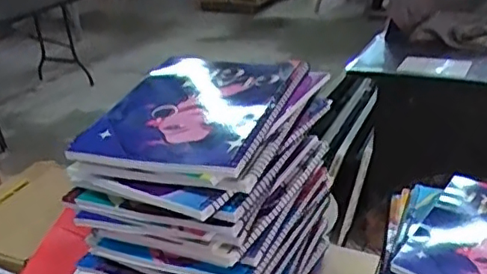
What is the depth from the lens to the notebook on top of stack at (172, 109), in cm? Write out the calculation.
Opposite edges: (66, 157), (307, 64)
Real span across the view ~ 22.0 cm
Apparent span = sqrt((307 - 66)**2 + (157 - 64)**2) = 258 px
Focal length ~ 580 px
Distance = focal length * real span / apparent span = 580 * 22.0 / 258 = 49.5 cm
